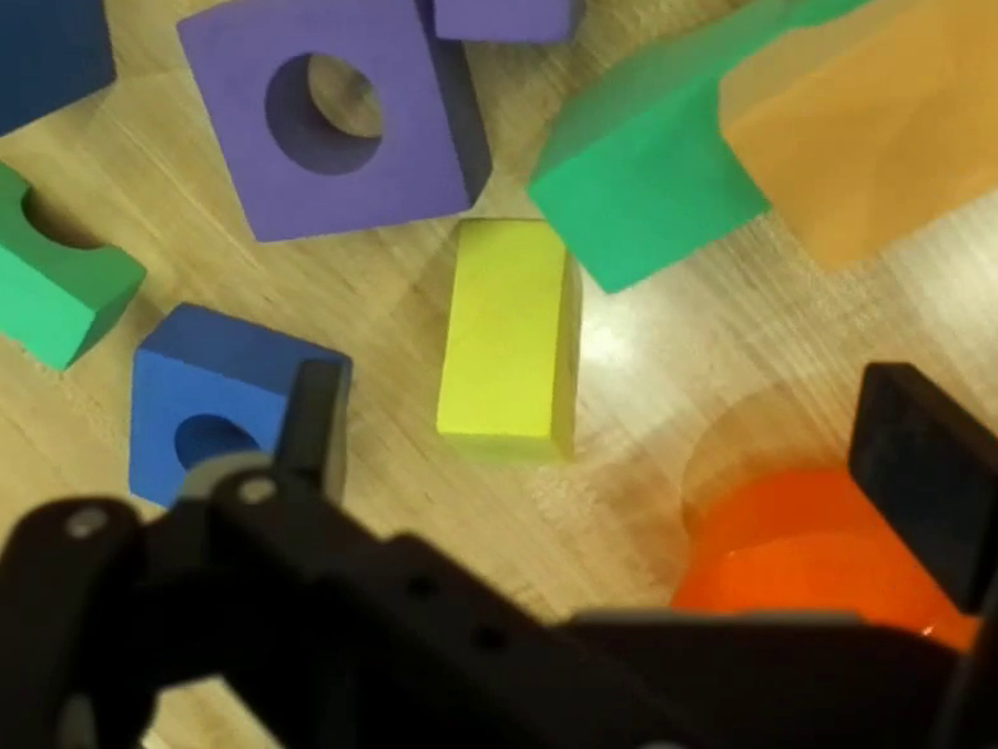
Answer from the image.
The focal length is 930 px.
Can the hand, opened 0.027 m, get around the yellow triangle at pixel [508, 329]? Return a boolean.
false

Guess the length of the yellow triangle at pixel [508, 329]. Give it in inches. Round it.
3

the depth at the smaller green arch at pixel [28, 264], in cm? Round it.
35

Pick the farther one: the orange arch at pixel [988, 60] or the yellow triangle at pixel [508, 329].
yellow triangle

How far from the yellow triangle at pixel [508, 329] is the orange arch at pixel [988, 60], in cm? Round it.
17

